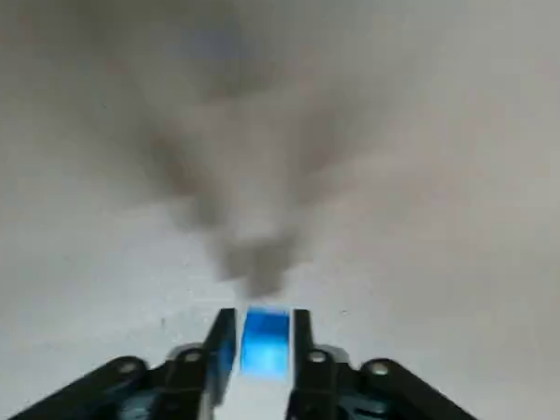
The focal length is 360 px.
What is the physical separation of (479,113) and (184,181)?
0.124 metres

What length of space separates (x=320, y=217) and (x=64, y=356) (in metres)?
0.139

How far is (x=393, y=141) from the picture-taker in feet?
0.483

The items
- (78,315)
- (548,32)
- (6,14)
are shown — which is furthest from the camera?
(78,315)

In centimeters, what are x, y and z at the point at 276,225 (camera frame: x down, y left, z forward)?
(0.7, 0.1, 15.6)

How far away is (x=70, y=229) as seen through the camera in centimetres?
14.5

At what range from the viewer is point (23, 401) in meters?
0.180

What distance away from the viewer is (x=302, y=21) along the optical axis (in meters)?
0.125

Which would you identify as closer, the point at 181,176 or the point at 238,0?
the point at 238,0

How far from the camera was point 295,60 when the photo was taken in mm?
130

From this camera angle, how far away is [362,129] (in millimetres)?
144

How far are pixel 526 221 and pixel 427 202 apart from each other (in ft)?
0.185

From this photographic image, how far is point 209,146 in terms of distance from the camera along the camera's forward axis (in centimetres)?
13.9

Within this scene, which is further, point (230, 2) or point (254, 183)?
point (254, 183)

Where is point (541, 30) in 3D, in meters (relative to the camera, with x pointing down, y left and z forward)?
(-0.069, -0.101, 0.136)

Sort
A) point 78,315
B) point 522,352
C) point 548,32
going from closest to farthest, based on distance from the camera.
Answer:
point 548,32
point 78,315
point 522,352

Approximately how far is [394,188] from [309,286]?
6.1cm

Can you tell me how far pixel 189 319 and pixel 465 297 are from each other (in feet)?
0.471

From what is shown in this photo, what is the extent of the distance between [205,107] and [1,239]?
0.096 meters

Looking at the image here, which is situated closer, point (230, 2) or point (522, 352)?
point (230, 2)

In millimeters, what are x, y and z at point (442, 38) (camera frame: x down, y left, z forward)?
(-64, -61, 133)

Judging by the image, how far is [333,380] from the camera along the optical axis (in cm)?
9.6

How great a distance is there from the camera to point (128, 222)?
0.484 feet
